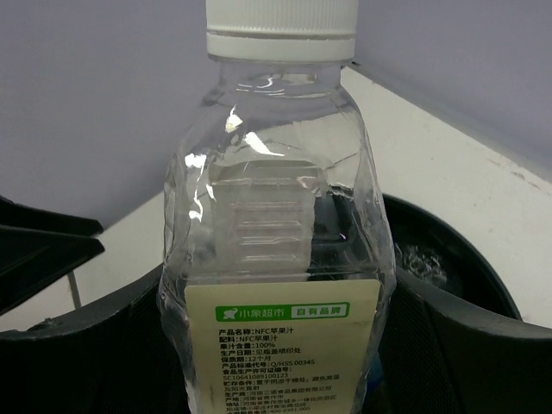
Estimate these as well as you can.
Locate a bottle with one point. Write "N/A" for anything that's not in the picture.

(x=276, y=216)

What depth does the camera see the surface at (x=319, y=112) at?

Roughly 10.3 centimeters

